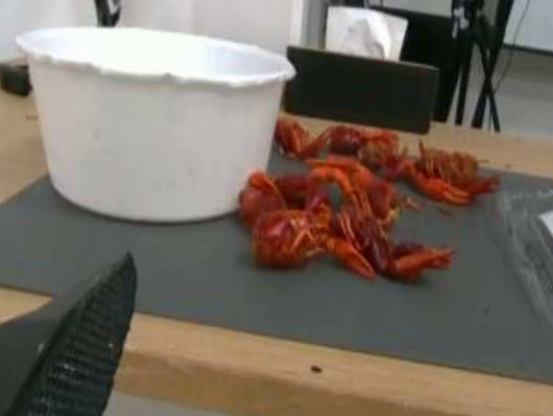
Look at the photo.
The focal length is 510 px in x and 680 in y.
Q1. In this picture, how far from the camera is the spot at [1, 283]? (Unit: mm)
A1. Somewhere near 310 millimeters.

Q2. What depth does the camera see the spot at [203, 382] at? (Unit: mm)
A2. About 269 millimeters from the camera.

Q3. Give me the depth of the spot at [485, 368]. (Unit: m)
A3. Roughly 0.281 meters.

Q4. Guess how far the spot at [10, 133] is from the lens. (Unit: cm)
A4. It's about 55.4 centimeters away.

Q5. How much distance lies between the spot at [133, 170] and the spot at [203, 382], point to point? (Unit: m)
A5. Just about 0.155 meters.

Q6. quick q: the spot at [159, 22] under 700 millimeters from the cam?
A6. no

